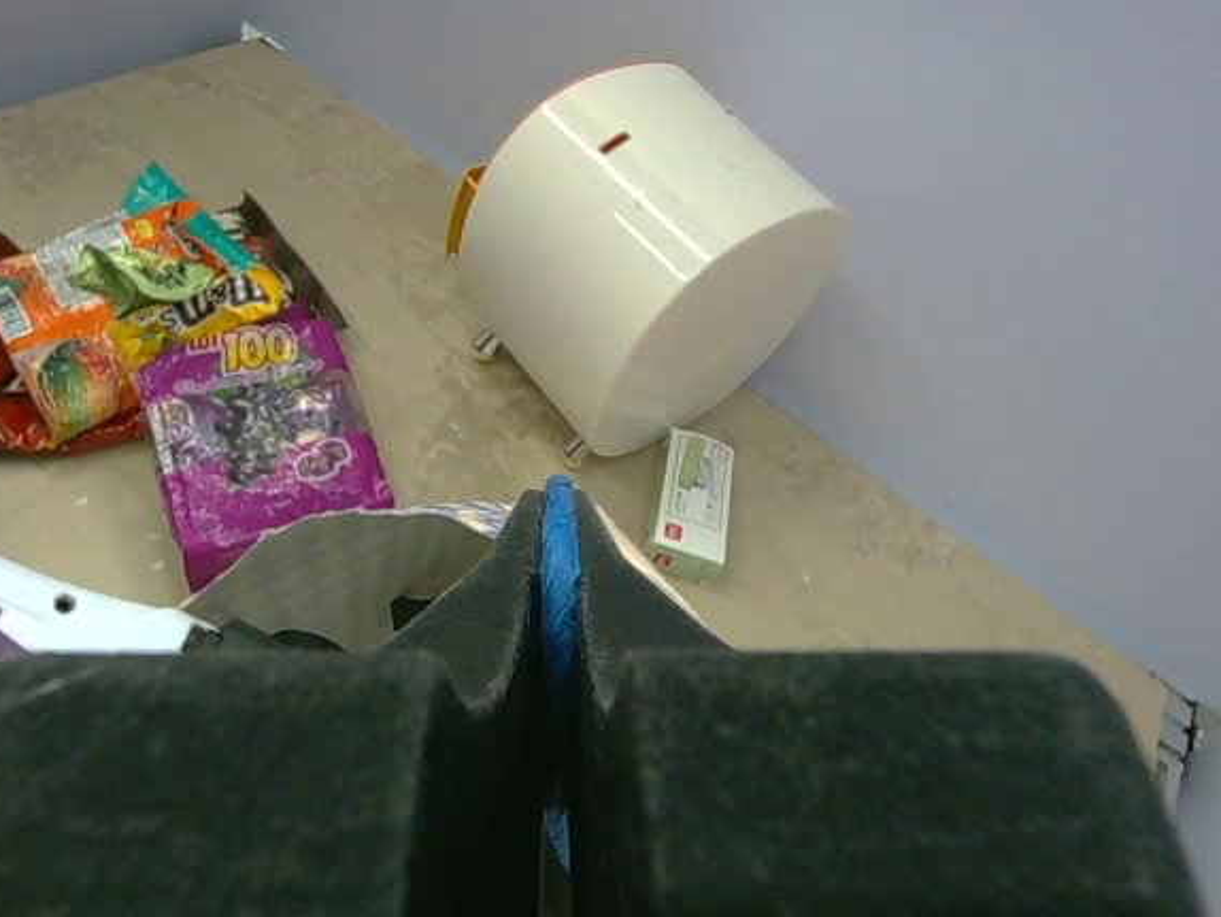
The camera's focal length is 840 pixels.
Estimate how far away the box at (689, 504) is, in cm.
65.3
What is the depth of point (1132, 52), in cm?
50.1
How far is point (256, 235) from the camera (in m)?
0.703
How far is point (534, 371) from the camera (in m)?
0.613
